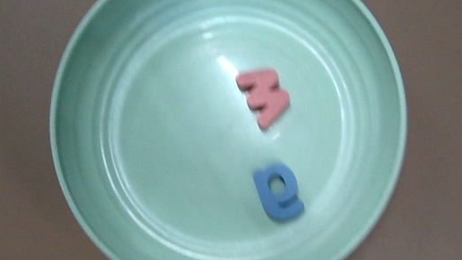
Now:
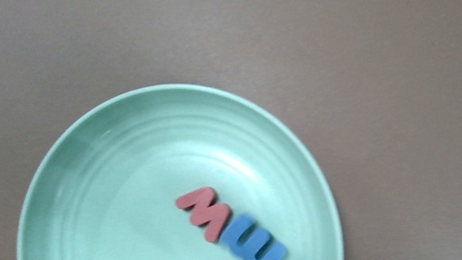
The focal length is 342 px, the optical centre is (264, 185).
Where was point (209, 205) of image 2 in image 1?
[270, 89]
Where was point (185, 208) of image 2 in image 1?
[244, 87]
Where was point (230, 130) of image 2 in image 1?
[313, 19]
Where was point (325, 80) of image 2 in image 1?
[416, 1]
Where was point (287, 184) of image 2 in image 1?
[355, 89]
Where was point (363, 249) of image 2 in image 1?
[408, 175]
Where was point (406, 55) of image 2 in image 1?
out of view
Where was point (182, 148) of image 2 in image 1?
[256, 26]
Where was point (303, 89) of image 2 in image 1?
[392, 3]
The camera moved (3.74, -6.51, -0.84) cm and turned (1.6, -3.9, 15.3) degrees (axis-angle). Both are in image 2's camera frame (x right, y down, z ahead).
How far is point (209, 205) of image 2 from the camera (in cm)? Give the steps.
Same point in image 1: (270, 89)
Lens distortion: small
With the camera's turn undone = (270, 89) rotated by (-1.6, 3.9, -15.3) degrees = (269, 98)
Parallax in y = 98 - 205 = -107 px
Pixels from centre = 98 - 185 = -87 px
Depth = (focal length * move down - pixels from centre * move ahead) / parallax = (342 * (-6.51) - (-87) * (-0.84)) / (-107) = (-2226.42 - 73.08) / (-107) = -2299.5 / (-107) = 21.5 cm
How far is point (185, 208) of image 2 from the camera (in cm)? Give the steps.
Same point in image 1: (244, 87)
Lens distortion: small
With the camera's turn undone = (244, 87) rotated by (-1.6, 3.9, -15.3) degrees = (243, 103)
Parallax in y = 103 - 208 = -105 px
Pixels from centre = 103 - 185 = -82 px
Depth = (focal length * move down - pixels from centre * move ahead) / parallax = (342 * (-6.51) - (-82) * (-0.84)) / (-105) = (-2226.42 - 68.88) / (-105) = -2295.3 / (-105) = 21.9 cm
